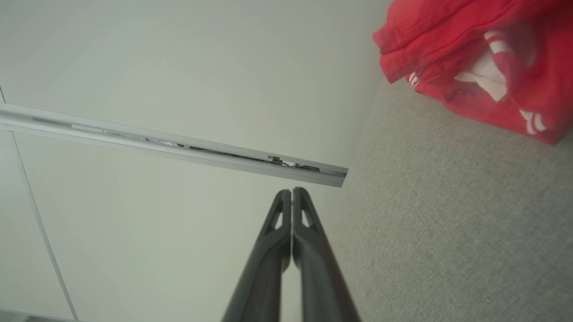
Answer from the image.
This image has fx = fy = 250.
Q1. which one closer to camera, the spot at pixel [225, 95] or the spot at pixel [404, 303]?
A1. the spot at pixel [404, 303]

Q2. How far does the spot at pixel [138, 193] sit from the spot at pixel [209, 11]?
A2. 55.9 centimeters

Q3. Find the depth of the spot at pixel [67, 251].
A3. 85.7 centimeters

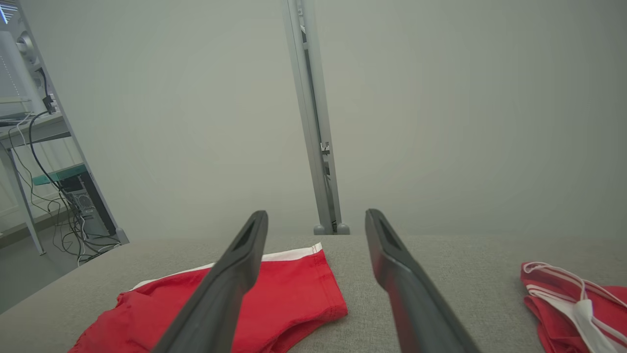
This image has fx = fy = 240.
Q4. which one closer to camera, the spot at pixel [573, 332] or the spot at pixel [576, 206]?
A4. the spot at pixel [573, 332]

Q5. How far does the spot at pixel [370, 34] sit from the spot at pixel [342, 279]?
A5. 53.9 centimeters

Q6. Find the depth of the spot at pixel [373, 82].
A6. 58.0 centimeters

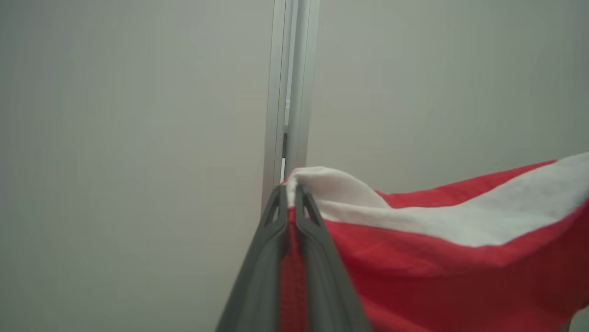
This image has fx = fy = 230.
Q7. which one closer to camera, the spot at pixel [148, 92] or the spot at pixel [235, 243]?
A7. the spot at pixel [148, 92]

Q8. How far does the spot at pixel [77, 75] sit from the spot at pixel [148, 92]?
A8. 8.4 centimeters

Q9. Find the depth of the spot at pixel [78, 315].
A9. 30.6 centimeters

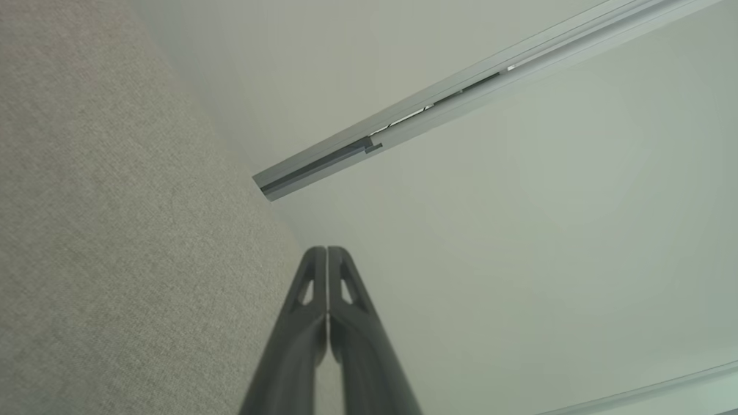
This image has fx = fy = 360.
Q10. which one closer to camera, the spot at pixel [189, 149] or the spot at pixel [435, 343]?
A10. the spot at pixel [189, 149]

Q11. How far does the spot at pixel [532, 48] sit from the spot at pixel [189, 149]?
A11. 58.7 centimeters

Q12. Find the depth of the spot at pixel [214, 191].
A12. 30.0 centimeters

